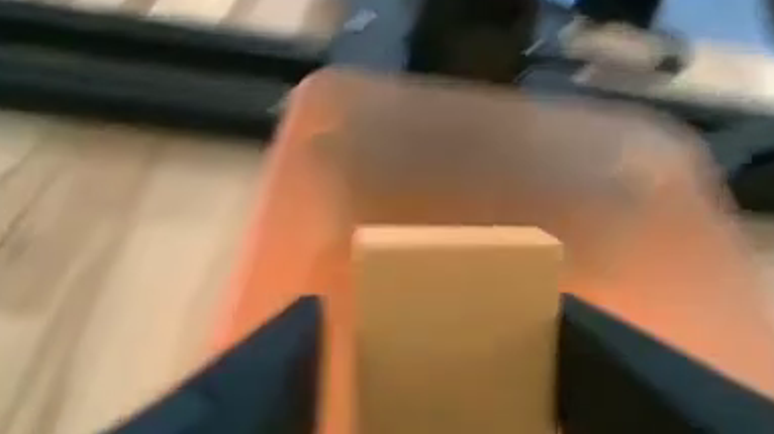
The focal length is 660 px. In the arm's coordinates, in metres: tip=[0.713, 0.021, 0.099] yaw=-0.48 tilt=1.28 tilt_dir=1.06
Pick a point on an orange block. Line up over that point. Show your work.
Orange block: at (459, 374)
Going straight down, the gripper lands at: (430, 324)
Gap right in the image ≈ 0.002 m
Gap up in the image ≈ -0.016 m
Image right, in the arm's axes = (cos(yaw), sin(yaw)) = (cos(-0.48), sin(-0.48)) = (0.887, -0.462)
Image up, in the arm's axes = (-sin(yaw), cos(yaw)) = (0.462, 0.887)
Move = gap right * image right + gap up * image up = 0.002 * (0.887, -0.462) + (-0.016) * (0.462, 0.887) = (-0.006, -0.015) m
Goal = tip + move = (0.713, 0.021) + (-0.006, -0.015) = (0.707, 0.006) m
Distance to move = sqrt((-0.006)^2 + (-0.015)^2) = 0.016 m
Lined up before the move (within 0.02 m)? 0.016 < 0.02, so yes
